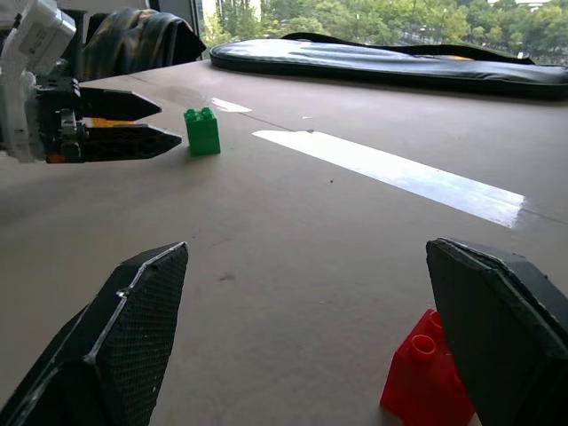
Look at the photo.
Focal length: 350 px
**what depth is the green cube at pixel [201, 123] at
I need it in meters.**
Roughly 0.363 meters.

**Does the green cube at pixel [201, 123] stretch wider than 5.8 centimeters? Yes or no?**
No.

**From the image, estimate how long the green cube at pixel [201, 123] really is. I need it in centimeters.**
About 4.5 centimeters, I think.

